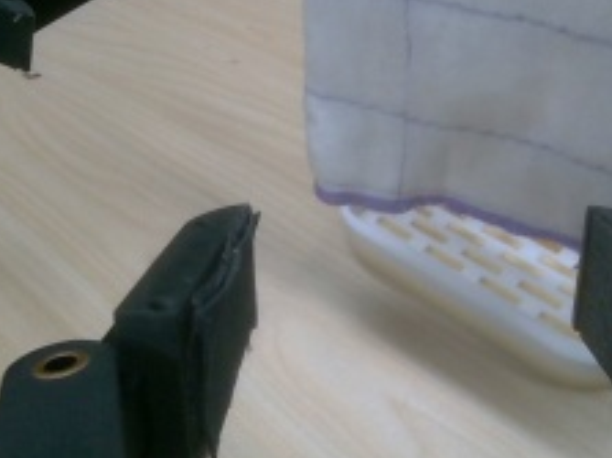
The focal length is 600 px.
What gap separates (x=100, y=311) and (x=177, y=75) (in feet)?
0.643

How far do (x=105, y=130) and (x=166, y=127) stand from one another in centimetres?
4.4

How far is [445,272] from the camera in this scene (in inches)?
10.48

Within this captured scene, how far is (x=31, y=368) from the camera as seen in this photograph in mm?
67

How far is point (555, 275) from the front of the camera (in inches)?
10.59

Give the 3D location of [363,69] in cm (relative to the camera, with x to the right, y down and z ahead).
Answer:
(2.0, -5.6, 20.6)

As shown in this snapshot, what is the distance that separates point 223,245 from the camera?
8.6cm

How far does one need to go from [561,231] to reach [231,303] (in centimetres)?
15.8

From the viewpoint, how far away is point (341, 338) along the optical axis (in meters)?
0.286

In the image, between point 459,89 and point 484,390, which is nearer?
point 459,89

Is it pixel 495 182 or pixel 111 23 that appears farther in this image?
pixel 111 23

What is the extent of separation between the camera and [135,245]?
347mm

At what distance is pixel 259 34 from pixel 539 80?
0.326 metres

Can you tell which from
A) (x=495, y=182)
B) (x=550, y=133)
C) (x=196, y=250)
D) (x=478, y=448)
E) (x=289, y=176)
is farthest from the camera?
(x=289, y=176)

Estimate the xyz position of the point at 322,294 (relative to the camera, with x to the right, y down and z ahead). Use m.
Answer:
(0.009, 0.033, 0.303)

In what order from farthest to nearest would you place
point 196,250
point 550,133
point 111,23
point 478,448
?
point 111,23 → point 478,448 → point 550,133 → point 196,250

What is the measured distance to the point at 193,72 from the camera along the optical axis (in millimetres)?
441

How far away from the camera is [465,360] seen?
26.6cm

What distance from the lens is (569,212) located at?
0.196m

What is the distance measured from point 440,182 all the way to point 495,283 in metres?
0.077

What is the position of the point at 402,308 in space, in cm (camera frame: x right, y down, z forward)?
(4.7, 3.8, 28.9)

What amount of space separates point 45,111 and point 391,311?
11.87 inches

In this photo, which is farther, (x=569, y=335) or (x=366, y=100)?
(x=569, y=335)
